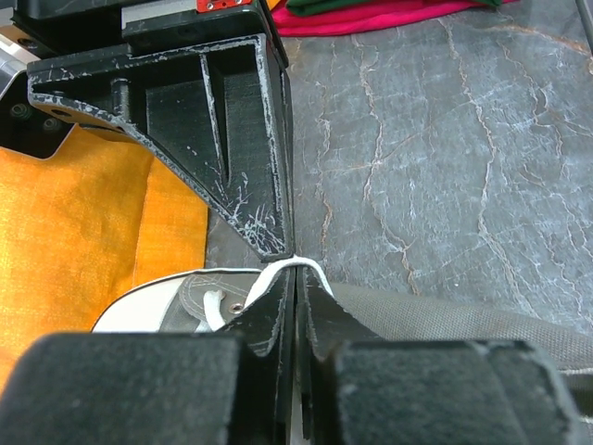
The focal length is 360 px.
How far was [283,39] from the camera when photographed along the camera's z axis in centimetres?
37.6

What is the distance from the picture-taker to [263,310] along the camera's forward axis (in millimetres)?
94

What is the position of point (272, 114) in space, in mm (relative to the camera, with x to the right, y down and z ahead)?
(-11, -40, 132)

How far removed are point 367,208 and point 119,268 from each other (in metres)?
0.16

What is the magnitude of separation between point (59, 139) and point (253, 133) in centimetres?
13.8

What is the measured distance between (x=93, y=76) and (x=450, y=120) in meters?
0.21

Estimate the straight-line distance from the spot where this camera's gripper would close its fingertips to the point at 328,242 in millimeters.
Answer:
84

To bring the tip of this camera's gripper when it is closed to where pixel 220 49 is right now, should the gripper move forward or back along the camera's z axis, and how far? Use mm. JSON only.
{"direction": "back", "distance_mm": 20}

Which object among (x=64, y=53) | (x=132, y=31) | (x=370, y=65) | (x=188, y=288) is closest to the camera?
(x=132, y=31)

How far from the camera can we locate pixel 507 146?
224 millimetres

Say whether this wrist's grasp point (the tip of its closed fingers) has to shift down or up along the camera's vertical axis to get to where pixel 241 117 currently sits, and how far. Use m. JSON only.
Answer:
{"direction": "up", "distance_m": 0.060}

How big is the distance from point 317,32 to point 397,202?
0.22m

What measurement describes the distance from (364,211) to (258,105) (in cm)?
11.7

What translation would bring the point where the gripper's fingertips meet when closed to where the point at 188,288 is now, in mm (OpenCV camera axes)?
(-59, 16, 46)

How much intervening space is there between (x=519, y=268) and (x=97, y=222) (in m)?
0.24

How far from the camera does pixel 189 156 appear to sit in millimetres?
143

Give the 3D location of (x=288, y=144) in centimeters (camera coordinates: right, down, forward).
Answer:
(-0.6, -3.3, 15.2)

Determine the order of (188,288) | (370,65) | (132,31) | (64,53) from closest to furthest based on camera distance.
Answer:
(132,31), (64,53), (188,288), (370,65)

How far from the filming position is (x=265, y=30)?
129mm

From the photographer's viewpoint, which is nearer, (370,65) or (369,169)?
(369,169)

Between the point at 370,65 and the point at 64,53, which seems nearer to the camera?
the point at 64,53

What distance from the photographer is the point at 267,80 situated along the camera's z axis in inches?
5.01

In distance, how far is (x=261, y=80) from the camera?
0.13 metres

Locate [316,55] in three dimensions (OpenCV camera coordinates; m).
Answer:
(0.014, -0.160, 0.342)

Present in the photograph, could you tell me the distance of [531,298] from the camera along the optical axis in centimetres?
17.6

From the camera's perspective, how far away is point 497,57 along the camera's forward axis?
0.873 feet

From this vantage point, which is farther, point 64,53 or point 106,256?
point 106,256
